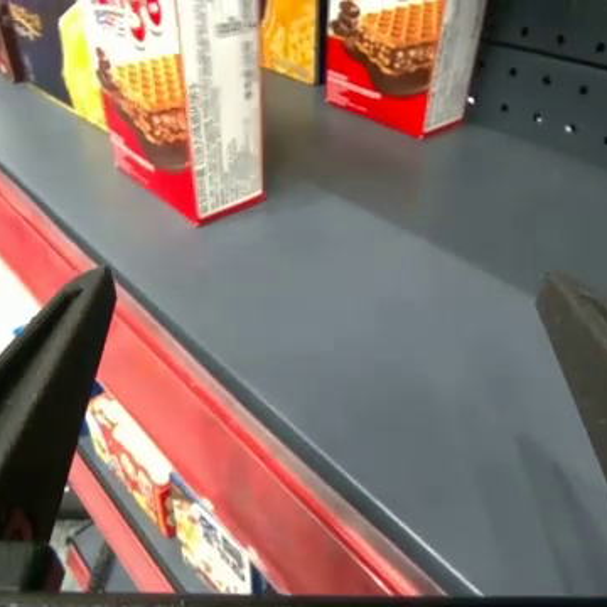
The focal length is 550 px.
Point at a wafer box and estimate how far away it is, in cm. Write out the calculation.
Location: (403, 42)
Edge pixels: (327, 68), (472, 68)
Apparent size = 472 - 327 = 145 px
True size: about 10.6 cm
Distance = focal length * true size / apparent size = 550 * 10.6 / 145 = 40.2 cm
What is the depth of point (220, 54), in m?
0.250
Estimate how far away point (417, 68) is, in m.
0.372
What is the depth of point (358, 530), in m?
0.165
